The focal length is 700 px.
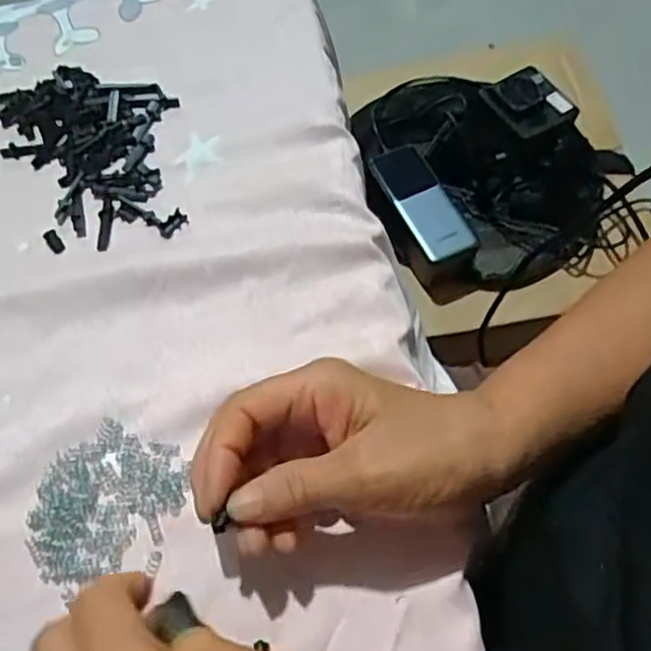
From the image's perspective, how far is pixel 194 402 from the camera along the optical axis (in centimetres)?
37.0

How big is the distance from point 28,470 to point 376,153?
45.5cm

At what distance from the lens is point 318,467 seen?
0.294 metres

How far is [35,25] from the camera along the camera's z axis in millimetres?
493

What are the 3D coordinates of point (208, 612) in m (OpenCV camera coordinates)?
(-0.055, 0.132, 0.332)

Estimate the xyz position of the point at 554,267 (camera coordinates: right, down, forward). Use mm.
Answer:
(219, -57, 684)

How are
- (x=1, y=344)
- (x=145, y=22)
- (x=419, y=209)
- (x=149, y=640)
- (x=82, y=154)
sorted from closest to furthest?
(x=149, y=640) < (x=1, y=344) < (x=82, y=154) < (x=145, y=22) < (x=419, y=209)

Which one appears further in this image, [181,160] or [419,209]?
[419,209]

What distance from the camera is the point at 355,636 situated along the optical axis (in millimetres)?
323

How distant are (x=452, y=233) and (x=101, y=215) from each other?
1.101 feet

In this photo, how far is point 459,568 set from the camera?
33.1 cm

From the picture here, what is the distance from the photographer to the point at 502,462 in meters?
0.306

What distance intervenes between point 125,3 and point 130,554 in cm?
38.6

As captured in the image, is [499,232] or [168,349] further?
[499,232]

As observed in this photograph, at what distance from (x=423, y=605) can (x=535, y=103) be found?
0.524 meters

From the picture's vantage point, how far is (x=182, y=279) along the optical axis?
0.398 meters

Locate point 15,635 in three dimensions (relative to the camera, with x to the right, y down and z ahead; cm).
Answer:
(-14.3, 14.3, 32.6)

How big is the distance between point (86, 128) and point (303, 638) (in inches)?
12.83

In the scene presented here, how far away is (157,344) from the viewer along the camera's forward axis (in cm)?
38.2

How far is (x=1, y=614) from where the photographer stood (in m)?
0.331

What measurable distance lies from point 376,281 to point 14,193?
23.7cm

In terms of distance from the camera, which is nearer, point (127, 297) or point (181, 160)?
point (127, 297)

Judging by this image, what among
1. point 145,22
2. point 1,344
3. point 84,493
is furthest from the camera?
point 145,22
